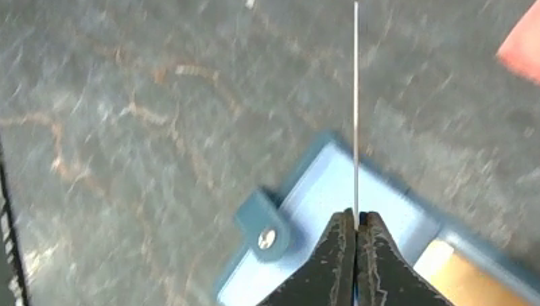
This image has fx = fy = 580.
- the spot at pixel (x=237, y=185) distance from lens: 32.3 cm
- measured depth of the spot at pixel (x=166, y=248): 33.6 cm
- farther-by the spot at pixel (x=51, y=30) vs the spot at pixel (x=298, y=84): 12.7 cm
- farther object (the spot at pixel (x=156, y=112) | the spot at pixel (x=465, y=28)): The spot at pixel (x=156, y=112)
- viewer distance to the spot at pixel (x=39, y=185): 40.5 cm
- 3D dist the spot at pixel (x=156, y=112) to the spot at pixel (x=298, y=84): 9.8 cm
